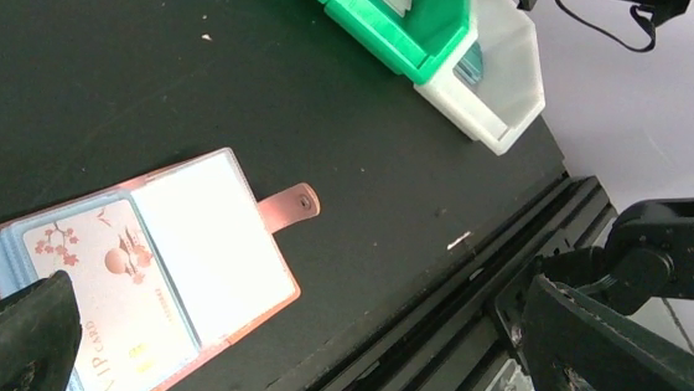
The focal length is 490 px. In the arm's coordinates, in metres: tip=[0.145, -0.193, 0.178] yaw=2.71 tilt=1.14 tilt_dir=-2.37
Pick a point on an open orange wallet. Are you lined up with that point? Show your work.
Open orange wallet: pixel (212, 252)
Where the gripper would land if lowered vertically: (62, 377)
Error right in the image ≈ 0.058 m
Error up in the image ≈ 0.065 m
Image right, in the arm's axes = (cos(yaw), sin(yaw)) = (cos(2.71), sin(2.71)) = (-0.908, 0.418)
Image up, in the arm's axes = (-sin(yaw), cos(yaw)) = (-0.418, -0.908)
Move = error right · image right + error up · image up = 0.058 · (-0.908, 0.418) + 0.065 · (-0.418, -0.908) = (-0.080, -0.035) m
New position = tip + move = (0.145, -0.193) + (-0.080, -0.035) = (0.065, -0.228) m
Length of the move = √((-0.080)² + (-0.035)²) = 0.087 m
Lined up (within 0.02 m)? 0.087 ≥ 0.02, so no
